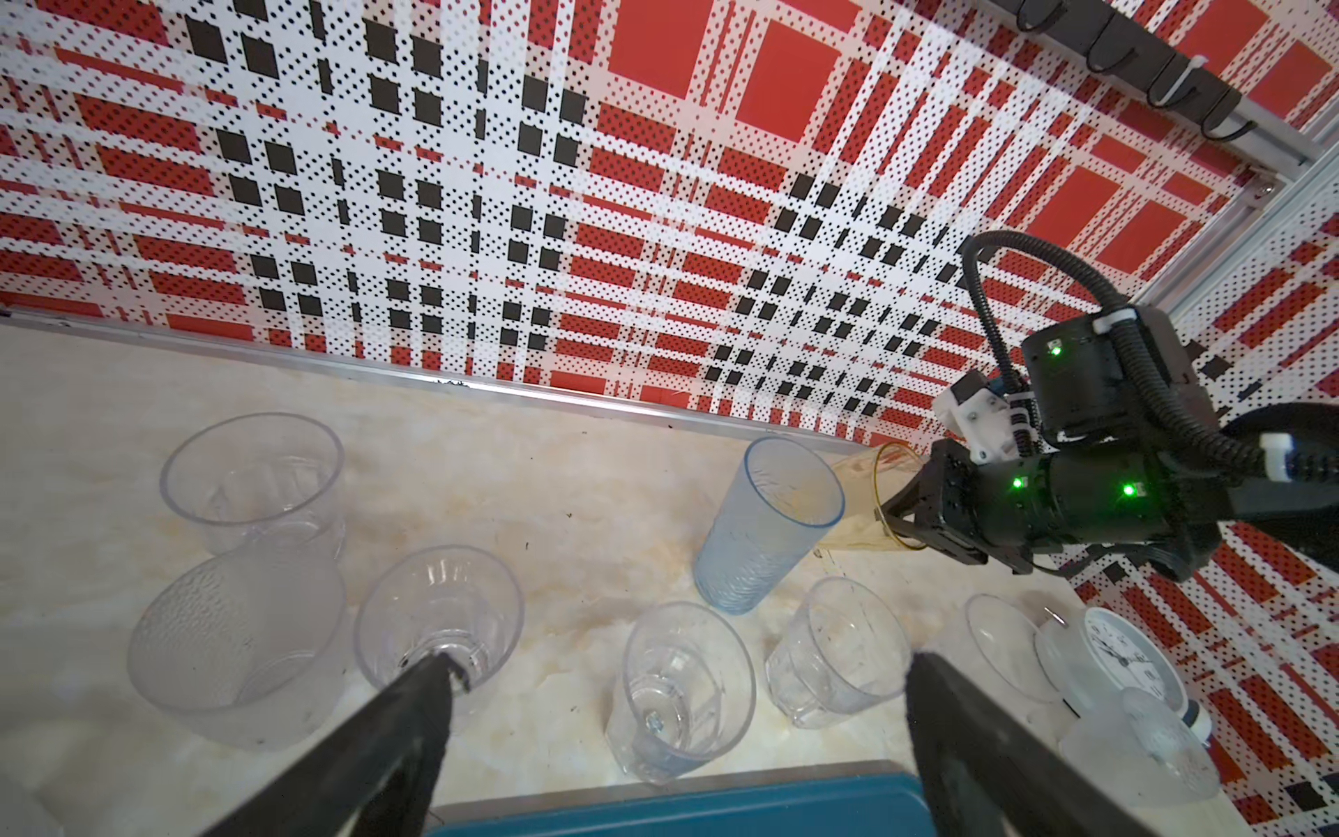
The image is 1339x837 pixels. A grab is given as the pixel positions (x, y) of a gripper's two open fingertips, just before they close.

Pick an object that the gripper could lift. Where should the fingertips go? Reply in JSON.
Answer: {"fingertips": [[589, 655], [656, 683]]}

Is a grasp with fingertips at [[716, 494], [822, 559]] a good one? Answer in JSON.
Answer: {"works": true}

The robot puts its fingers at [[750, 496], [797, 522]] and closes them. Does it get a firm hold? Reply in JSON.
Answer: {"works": false, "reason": "misses"}

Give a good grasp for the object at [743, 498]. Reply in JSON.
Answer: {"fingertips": [[723, 481], [823, 552]]}

